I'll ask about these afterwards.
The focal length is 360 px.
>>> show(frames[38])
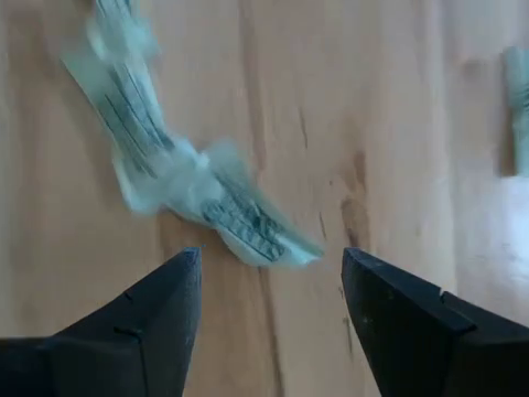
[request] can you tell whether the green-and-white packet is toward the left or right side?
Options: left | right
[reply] left
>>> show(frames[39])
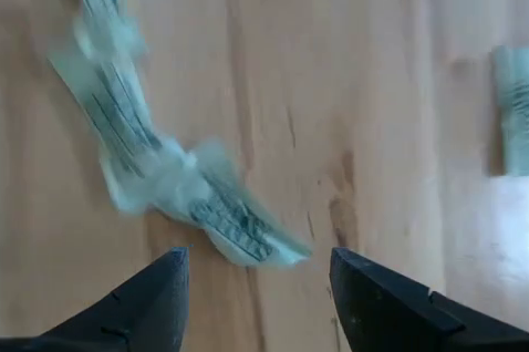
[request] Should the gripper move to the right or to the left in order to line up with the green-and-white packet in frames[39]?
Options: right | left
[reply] left
